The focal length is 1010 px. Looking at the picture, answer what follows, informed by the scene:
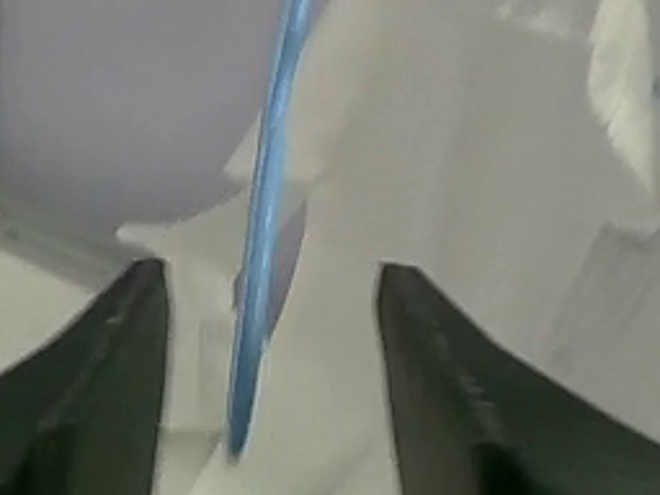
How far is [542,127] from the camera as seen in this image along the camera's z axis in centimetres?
44.5

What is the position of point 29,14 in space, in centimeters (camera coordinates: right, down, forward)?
(-21.9, -17.0, 71.3)

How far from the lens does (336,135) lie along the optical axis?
1.837 feet

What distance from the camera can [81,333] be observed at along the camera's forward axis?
114mm

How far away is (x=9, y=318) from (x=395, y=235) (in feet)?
0.932

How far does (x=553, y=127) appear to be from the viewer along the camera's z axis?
43.3cm

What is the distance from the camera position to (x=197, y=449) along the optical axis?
24.88 inches

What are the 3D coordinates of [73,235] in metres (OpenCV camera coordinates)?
(-0.202, -0.010, 0.786)

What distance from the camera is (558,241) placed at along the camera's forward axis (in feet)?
1.553

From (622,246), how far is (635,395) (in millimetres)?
70

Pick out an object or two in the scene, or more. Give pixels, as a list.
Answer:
- bare blue hanger [302,1]

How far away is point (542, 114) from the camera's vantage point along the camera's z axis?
1.441ft

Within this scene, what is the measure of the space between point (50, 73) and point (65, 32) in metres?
0.041

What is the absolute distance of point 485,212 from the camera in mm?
516
